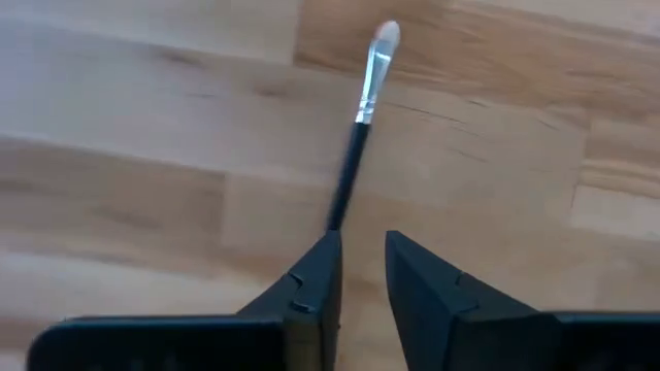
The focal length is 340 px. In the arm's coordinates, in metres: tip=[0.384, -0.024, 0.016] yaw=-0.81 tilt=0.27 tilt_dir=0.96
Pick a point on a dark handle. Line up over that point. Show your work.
Dark handle: at (361, 128)
Going straight down, the gripper lands at: (366, 227)
Offset right in the picture ≈ -0.002 m
Offset up in the picture ≈ 0.038 m
Picture right, in the arm's axes = (cos(yaw), sin(yaw)) = (cos(-0.81), sin(-0.81)) = (0.689, -0.724)
Picture up, in the arm's axes = (-sin(yaw), cos(yaw)) = (0.724, 0.689)
Move = offset right * picture right + offset up * picture up = -0.002 * (0.689, -0.724) + 0.038 * (0.724, 0.689) = (0.026, 0.028) m
Goal = tip + move = (0.384, -0.024) + (0.026, 0.028) = (0.410, 0.004) m
Distance to move = sqrt(0.026^2 + 0.028^2) = 0.038 m
Lined up already (within 0.02 m)? 0.038 >= 0.02, so no
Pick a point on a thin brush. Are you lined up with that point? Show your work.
Thin brush: at (384, 45)
Going straight down, the gripper lands at: (366, 227)
Offset right in the picture ≈ 0.006 m
Offset up in the picture ≈ 0.070 m
Picture right, in the arm's axes = (cos(yaw), sin(yaw)) = (cos(-0.81), sin(-0.81)) = (0.689, -0.724)
Picture up, in the arm's axes = (-sin(yaw), cos(yaw)) = (0.724, 0.689)
Move = offset right * picture right + offset up * picture up = 0.006 * (0.689, -0.724) + 0.070 * (0.724, 0.689) = (0.055, 0.044) m
Goal = tip + move = (0.384, -0.024) + (0.055, 0.044) = (0.439, 0.020) m
Distance to move = sqrt(0.055^2 + 0.044^2) = 0.070 m
Lined up (within 0.02 m)? 0.070 >= 0.02, so no
